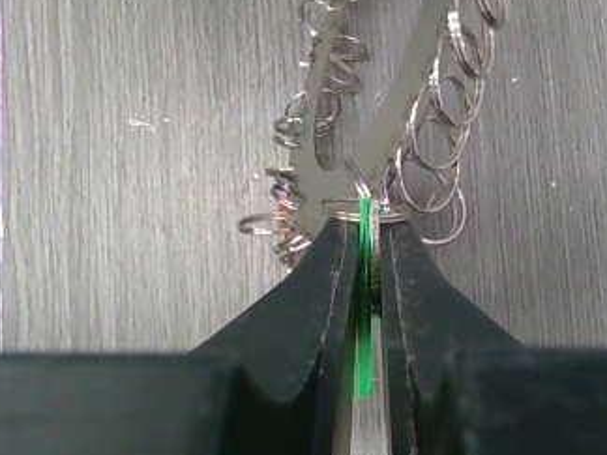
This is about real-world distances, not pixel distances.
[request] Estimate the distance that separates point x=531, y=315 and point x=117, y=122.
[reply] The direct distance between point x=531, y=315 and point x=117, y=122 works out to 185 millimetres.
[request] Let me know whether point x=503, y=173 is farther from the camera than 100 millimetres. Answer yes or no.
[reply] yes
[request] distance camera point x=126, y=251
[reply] From the look of it, point x=126, y=251 is 309 millimetres from the camera.
